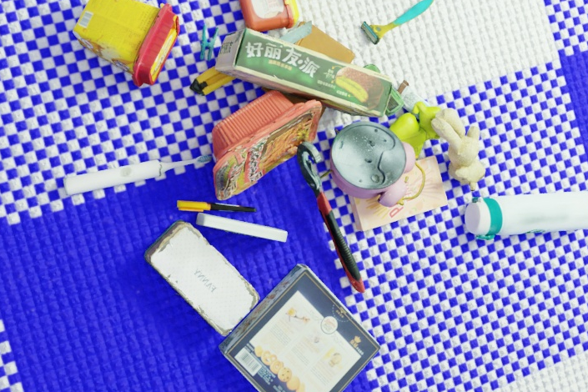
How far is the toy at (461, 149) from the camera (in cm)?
122.4
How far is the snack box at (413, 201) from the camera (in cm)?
123.7
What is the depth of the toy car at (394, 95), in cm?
122.2
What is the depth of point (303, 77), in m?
1.09
